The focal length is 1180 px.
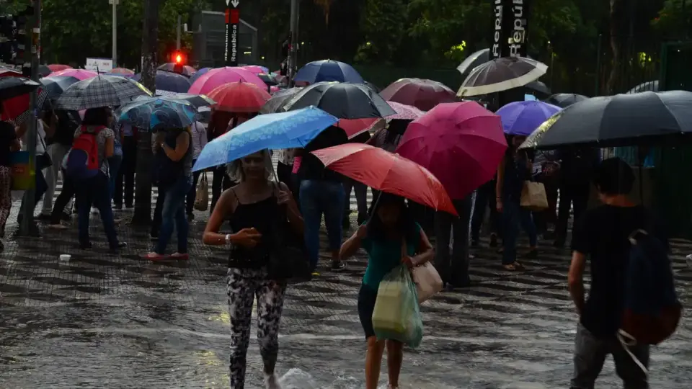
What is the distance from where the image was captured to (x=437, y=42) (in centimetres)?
4991

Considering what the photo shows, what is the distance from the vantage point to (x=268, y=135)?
23.1 feet

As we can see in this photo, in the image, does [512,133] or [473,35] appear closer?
[512,133]

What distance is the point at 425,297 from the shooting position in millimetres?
7496

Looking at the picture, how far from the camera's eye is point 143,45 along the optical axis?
1792cm

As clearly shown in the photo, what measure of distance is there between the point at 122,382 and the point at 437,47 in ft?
146

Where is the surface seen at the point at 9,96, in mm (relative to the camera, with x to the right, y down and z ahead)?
(-3889, -1127, 13609)

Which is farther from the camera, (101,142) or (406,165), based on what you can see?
(101,142)

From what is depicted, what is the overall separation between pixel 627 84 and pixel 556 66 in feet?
104

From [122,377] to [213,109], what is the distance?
9.39 meters

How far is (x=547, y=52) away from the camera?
170ft

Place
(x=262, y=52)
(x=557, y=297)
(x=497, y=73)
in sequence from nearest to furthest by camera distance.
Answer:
(x=557, y=297) < (x=497, y=73) < (x=262, y=52)

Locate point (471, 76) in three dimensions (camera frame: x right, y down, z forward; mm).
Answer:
(1637, -1533, 15344)

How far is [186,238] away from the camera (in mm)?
13781

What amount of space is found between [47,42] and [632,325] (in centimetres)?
5860

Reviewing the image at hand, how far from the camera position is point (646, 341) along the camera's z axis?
6039 millimetres

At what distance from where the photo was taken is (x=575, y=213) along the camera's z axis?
15727 millimetres

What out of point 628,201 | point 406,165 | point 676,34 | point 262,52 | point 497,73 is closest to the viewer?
point 628,201

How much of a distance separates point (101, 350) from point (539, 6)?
32178 millimetres

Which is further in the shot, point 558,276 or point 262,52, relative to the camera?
point 262,52

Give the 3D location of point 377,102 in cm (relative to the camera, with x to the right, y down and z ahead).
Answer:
(35, -103, 1316)

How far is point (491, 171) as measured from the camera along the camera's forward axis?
11273 mm

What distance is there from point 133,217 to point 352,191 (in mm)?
8326
